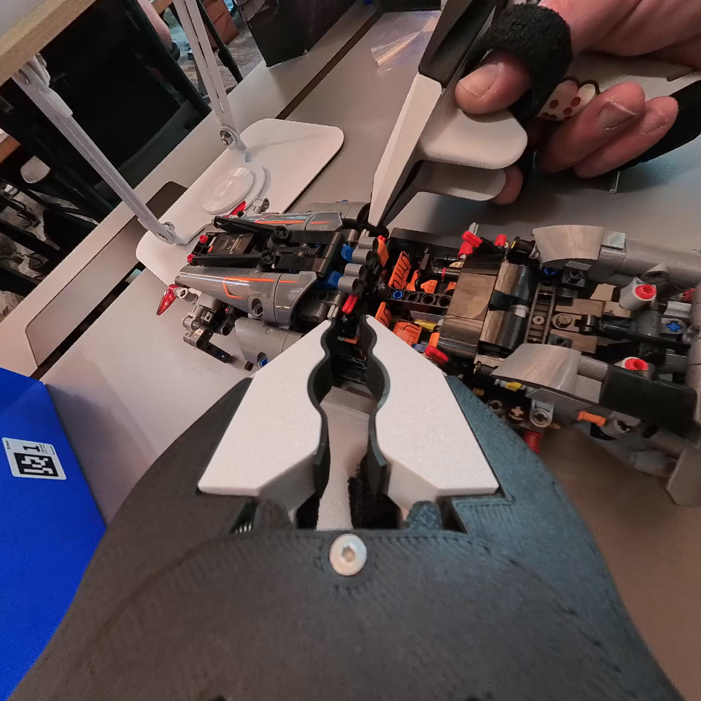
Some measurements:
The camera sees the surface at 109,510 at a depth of 20.1 centimetres.
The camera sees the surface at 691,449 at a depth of 9.2 centimetres.
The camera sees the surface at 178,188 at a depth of 36.9 centimetres.
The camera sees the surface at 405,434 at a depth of 7.5 centimetres.
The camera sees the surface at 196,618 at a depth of 4.2 centimetres.
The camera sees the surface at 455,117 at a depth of 14.1 centimetres.
